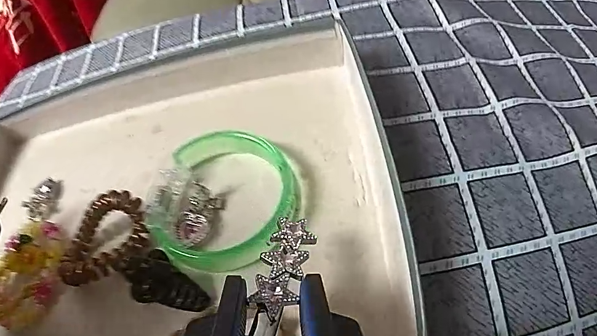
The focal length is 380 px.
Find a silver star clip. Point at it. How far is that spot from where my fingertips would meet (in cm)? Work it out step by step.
Where the fingertips would meet: at (272, 297), depth: about 12.9 cm
Silver star clip: at (292, 232), depth: about 13.9 cm
Ahead = object depth - fingertip depth = 13.9 - 12.9 = 1.0 cm
Right of the fingertips: about 0.7 cm
Down from the fingertips: about -2.2 cm
Distance = sqrt(ahead^2 + right^2 + down^2) = sqrt(1.0^2 + 0.7^2 + (-2.2)^2) = 2.5 cm
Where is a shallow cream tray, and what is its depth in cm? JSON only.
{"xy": [295, 88], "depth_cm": 22.8}
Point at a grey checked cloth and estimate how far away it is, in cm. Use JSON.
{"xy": [586, 182], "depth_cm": 14.9}
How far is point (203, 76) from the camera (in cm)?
23.6
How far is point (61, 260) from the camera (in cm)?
18.2
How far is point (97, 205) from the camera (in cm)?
18.1
